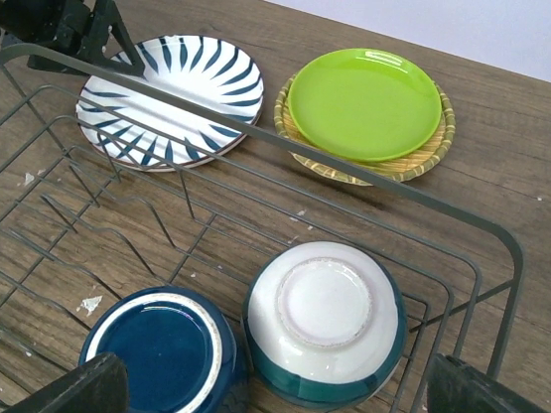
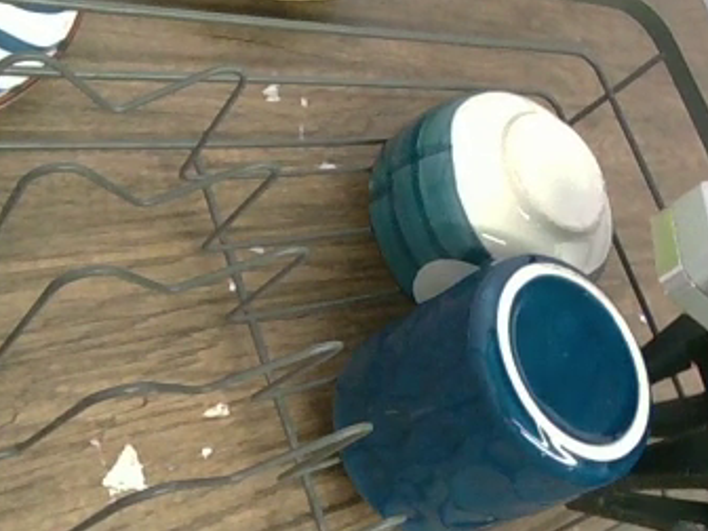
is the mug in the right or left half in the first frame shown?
left

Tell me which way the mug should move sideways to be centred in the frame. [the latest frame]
left

